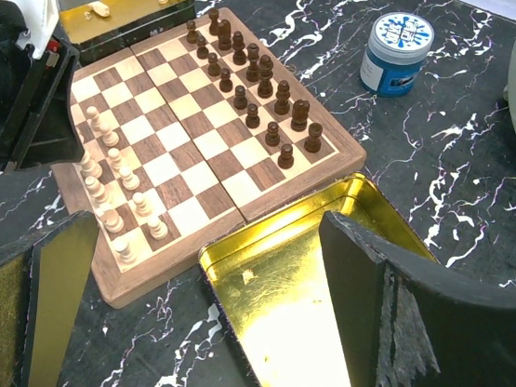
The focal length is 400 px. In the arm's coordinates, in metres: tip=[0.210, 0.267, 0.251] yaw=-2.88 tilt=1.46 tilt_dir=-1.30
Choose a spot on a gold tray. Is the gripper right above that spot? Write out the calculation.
Gold tray: at (262, 266)
Where the gripper would land: (239, 331)
Offset right in the picture ≈ 0.021 m
Offset up in the picture ≈ 0.066 m
Picture right, in the arm's axes = (cos(yaw), sin(yaw)) = (cos(-2.88), sin(-2.88)) = (-0.966, -0.259)
Picture up, in the arm's axes = (-sin(yaw), cos(yaw)) = (0.259, -0.966)
Move = offset right × picture right + offset up × picture up = 0.021 × (-0.966, -0.259) + 0.066 × (0.259, -0.966) = (-0.003, -0.069) m
Target = tip + move = (0.210, 0.267) + (-0.003, -0.069) = (0.207, 0.198) m
Distance to move = √((-0.003)² + (-0.069)²) = 0.069 m
Lined up (within 0.02 m)? 0.069 ≥ 0.02, so no
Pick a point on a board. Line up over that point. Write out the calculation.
Board: at (202, 161)
Where the gripper would land: (239, 331)
Offset right in the picture ≈ -0.034 m
Offset up in the picture ≈ 0.171 m
Picture right, in the arm's axes = (cos(yaw), sin(yaw)) = (cos(-2.88), sin(-2.88)) = (-0.966, -0.259)
Picture up, in the arm's axes = (-sin(yaw), cos(yaw)) = (0.259, -0.966)
Move = offset right × picture right + offset up × picture up = -0.034 × (-0.966, -0.259) + 0.171 × (0.259, -0.966) = (0.077, -0.156) m
Target = tip + move = (0.210, 0.267) + (0.077, -0.156) = (0.287, 0.111) m
Distance to move = √(0.077² + (-0.156)²) = 0.174 m
Lined up already (within 0.02 m)? 0.174 ≥ 0.02, so no
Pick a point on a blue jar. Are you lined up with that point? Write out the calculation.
Blue jar: at (402, 33)
Where the gripper would land: (239, 331)
Offset right in the picture ≈ 0.186 m
Offset up in the picture ≈ 0.291 m
Picture right, in the arm's axes = (cos(yaw), sin(yaw)) = (cos(-2.88), sin(-2.88)) = (-0.966, -0.259)
Picture up, in the arm's axes = (-sin(yaw), cos(yaw)) = (0.259, -0.966)
Move = offset right × picture right + offset up × picture up = 0.186 × (-0.966, -0.259) + 0.291 × (0.259, -0.966) = (-0.104, -0.329) m
Target = tip + move = (0.210, 0.267) + (-0.104, -0.329) = (0.106, -0.062) m
Distance to move = √((-0.104)² + (-0.329)²) = 0.345 m
Lined up (within 0.02 m)? 0.345 ≥ 0.02, so no
